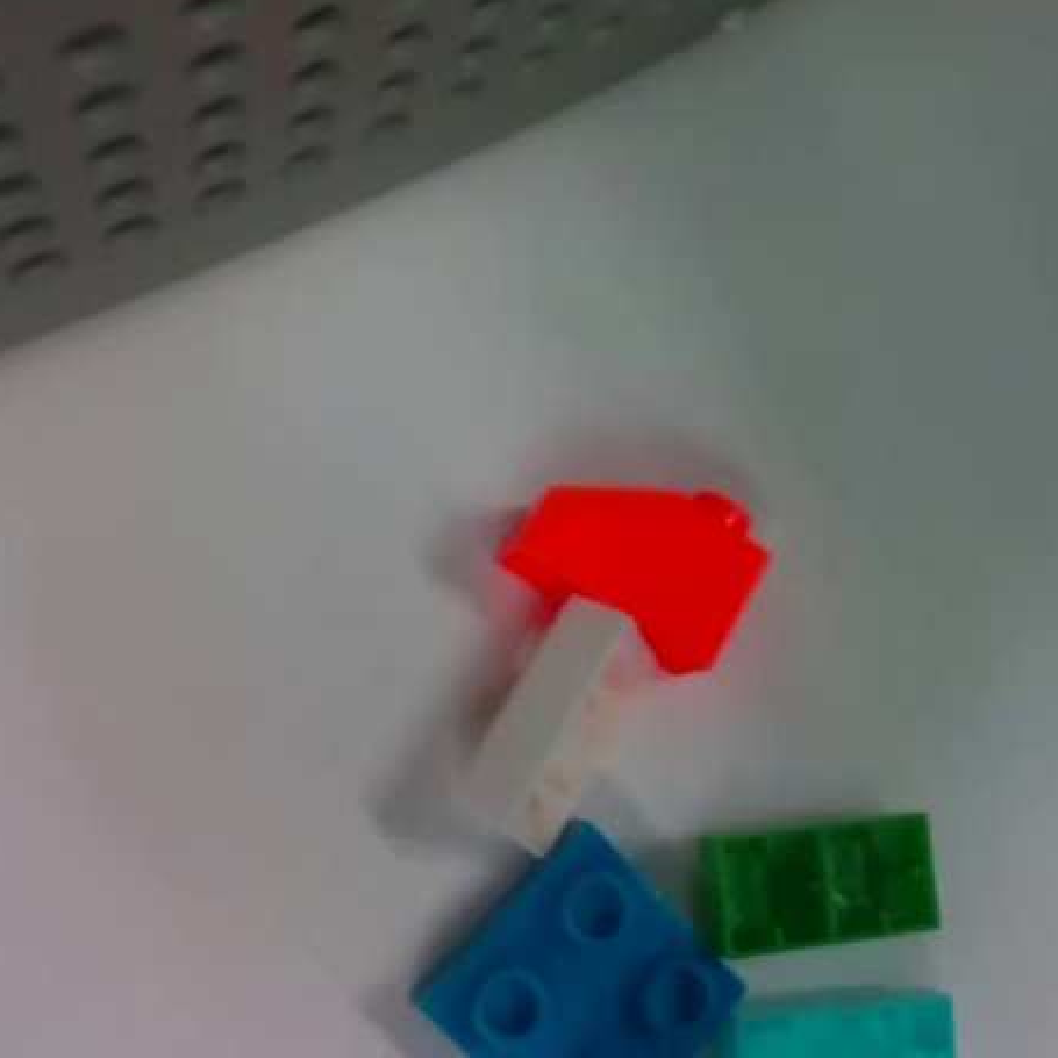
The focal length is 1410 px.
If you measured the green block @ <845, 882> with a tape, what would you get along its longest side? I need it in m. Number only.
0.033

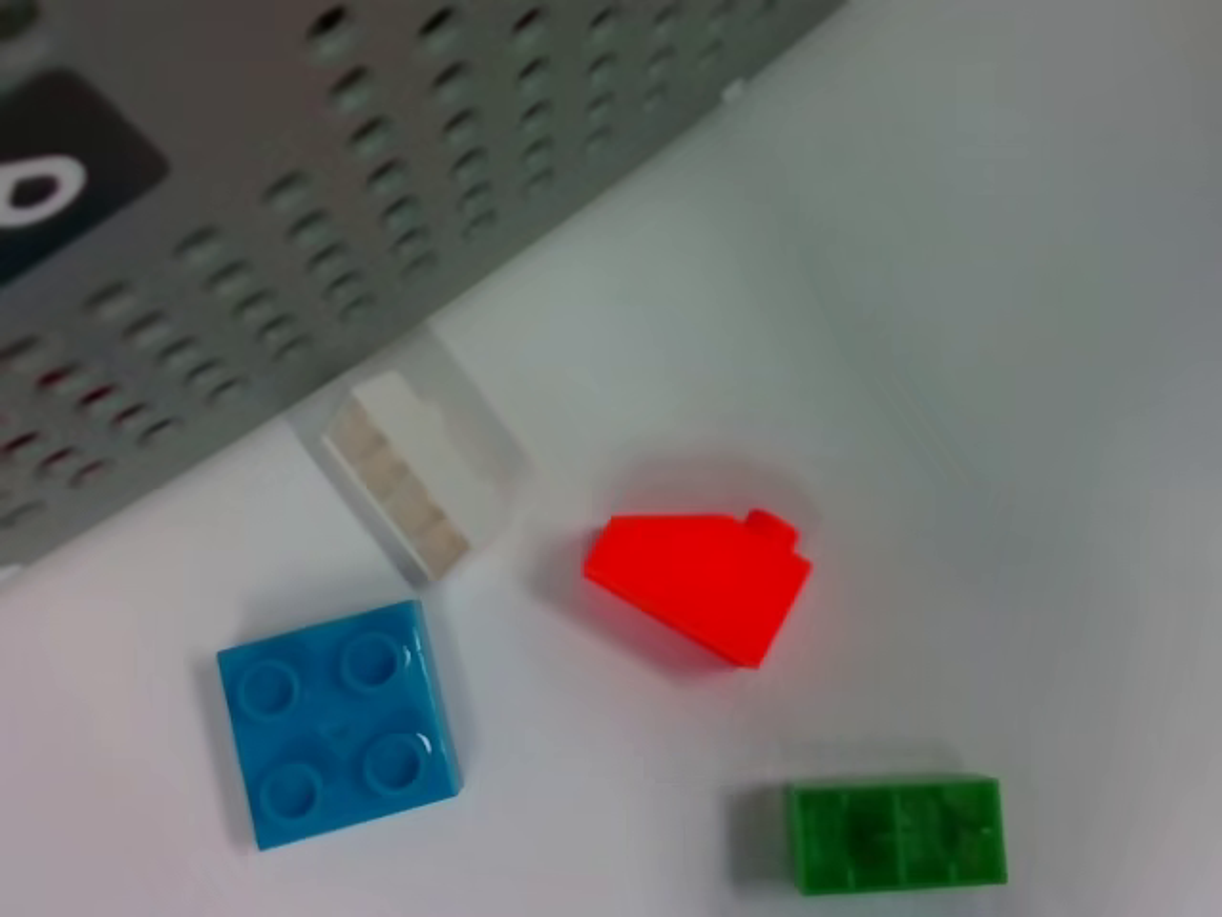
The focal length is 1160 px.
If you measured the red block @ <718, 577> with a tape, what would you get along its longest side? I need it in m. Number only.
0.028

